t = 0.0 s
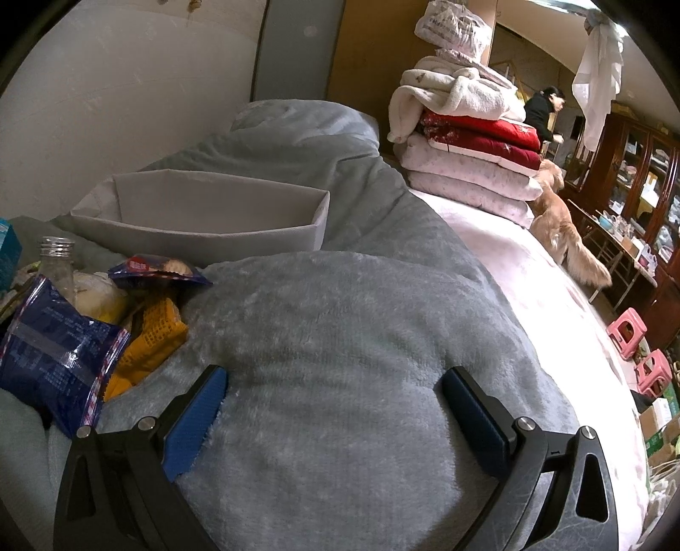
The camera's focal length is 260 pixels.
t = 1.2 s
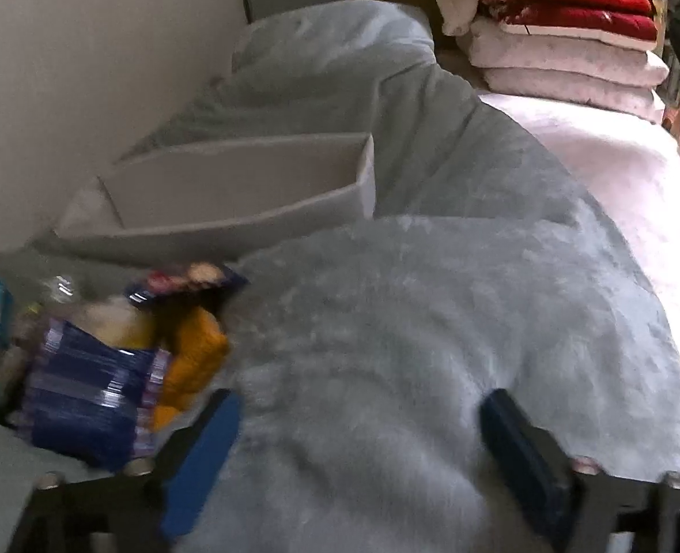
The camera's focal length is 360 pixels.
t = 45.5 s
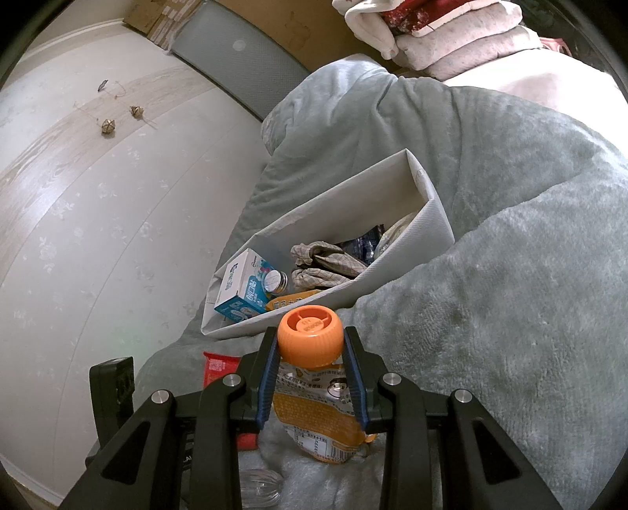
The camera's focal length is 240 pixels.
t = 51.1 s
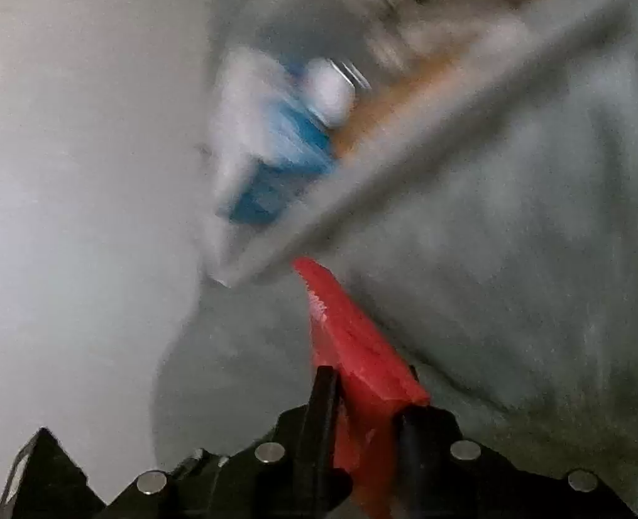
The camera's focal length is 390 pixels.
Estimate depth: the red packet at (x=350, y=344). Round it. 4 in
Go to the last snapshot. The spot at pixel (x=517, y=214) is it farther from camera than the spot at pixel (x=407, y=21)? no
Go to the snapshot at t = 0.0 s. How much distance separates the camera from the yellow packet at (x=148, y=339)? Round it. 5 in
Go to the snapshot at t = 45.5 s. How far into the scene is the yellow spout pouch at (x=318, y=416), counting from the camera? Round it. 5 in
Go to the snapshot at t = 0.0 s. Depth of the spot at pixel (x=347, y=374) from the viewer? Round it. 4 in
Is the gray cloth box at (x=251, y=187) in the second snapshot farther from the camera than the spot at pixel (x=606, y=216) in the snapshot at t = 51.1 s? yes
